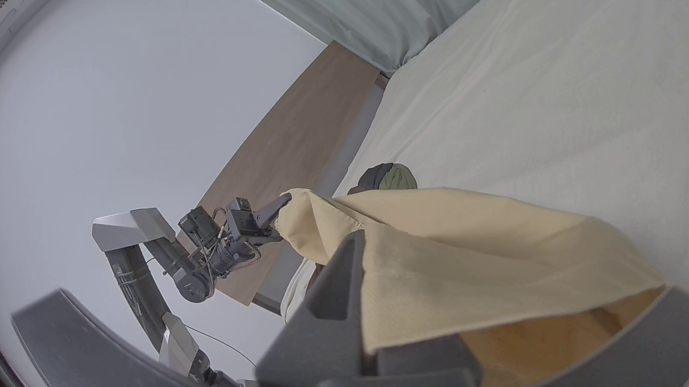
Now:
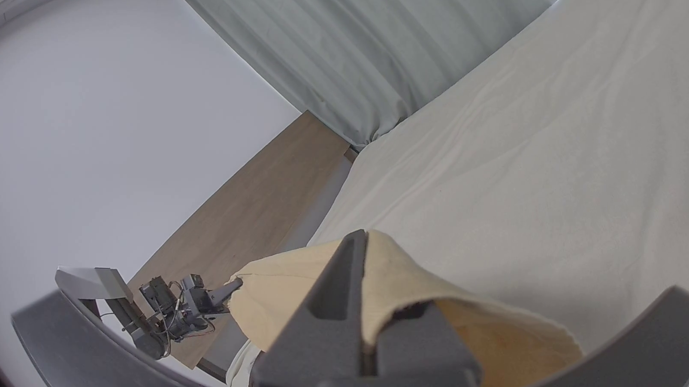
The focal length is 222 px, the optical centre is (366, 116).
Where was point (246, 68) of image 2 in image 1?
[265, 8]
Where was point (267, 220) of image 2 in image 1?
[307, 149]
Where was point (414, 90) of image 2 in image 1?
[442, 6]
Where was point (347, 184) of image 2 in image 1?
[382, 107]
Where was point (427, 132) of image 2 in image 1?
[461, 44]
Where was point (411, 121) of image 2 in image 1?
[442, 39]
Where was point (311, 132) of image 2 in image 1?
[340, 61]
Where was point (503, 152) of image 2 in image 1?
[546, 45]
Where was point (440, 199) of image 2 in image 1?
[484, 98]
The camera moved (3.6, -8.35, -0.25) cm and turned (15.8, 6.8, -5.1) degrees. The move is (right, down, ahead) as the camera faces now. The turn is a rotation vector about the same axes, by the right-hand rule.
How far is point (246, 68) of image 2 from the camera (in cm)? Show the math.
Match in image 1: (265, 8)
Lens distortion: too large to triangulate
Depth: about 148.1 cm
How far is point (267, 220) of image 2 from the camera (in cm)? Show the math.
Match in image 1: (307, 149)
Lens distortion: too large to triangulate
Depth: about 94.5 cm
